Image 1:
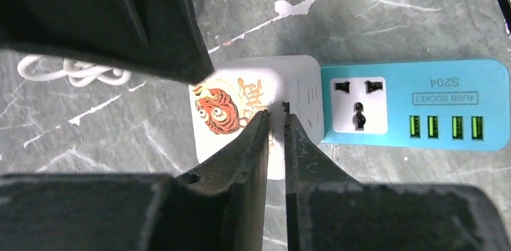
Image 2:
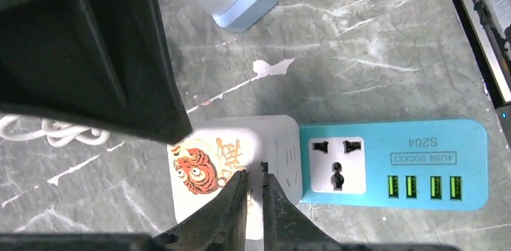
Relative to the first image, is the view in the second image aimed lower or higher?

higher

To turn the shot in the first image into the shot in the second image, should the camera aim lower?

no

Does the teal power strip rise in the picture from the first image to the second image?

no

